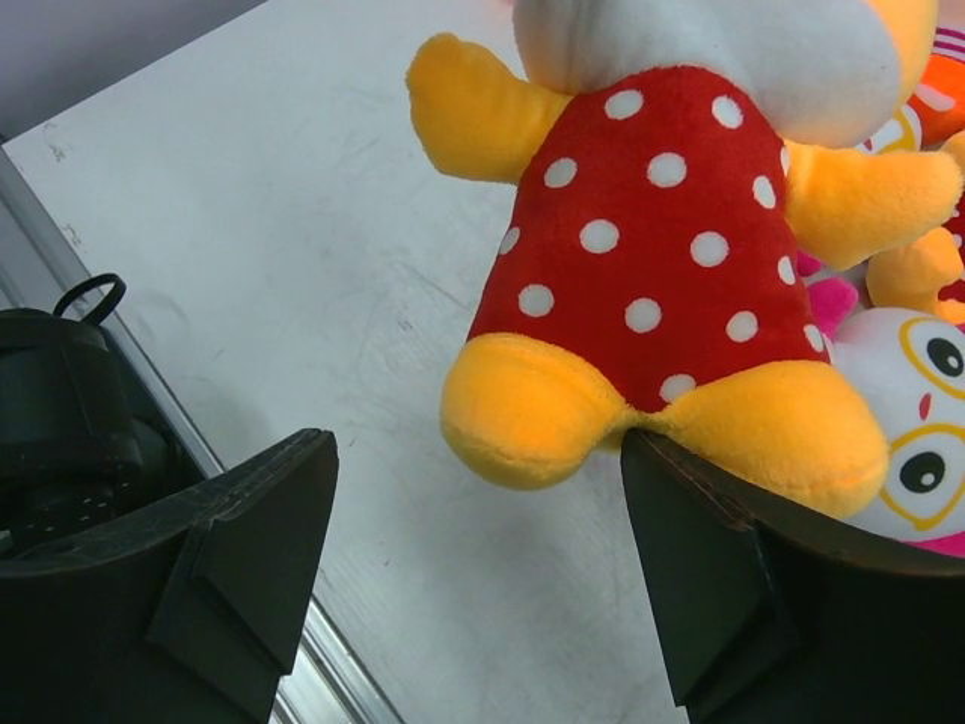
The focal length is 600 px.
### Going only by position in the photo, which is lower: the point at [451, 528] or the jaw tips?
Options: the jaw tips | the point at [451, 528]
the point at [451, 528]

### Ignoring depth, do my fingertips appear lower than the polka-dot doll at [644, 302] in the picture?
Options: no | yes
yes

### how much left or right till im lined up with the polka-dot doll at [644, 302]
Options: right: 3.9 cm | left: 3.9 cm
right: 3.9 cm

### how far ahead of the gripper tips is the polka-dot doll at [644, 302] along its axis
1.0 cm

